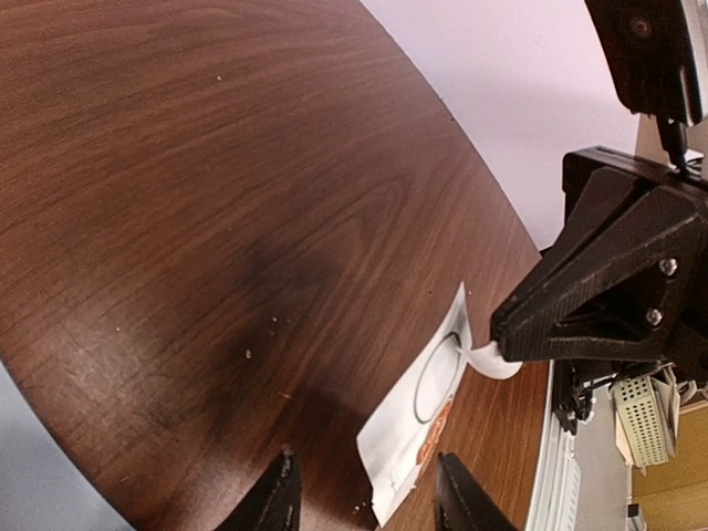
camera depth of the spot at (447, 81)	474 mm
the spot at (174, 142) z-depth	157 mm
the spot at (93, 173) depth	123 mm
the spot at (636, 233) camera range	91 mm
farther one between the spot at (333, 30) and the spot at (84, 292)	The spot at (333, 30)
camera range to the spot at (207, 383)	132 mm
